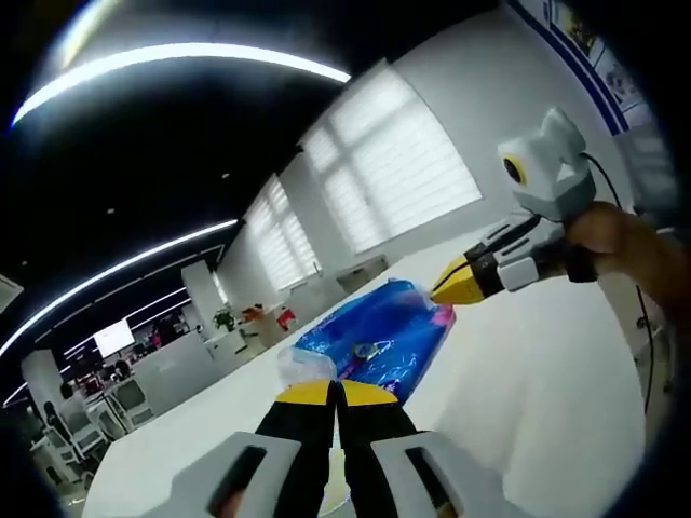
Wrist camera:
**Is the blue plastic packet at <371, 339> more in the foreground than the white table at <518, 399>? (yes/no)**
Yes.

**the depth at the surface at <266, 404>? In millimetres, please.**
466 mm.

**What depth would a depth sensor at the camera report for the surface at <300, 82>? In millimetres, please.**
1793 mm.

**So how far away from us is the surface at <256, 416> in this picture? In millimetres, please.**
423 mm.

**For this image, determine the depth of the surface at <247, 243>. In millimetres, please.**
4510 mm.

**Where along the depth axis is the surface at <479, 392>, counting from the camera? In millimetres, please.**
233 mm.

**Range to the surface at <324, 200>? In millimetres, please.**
2872 mm.

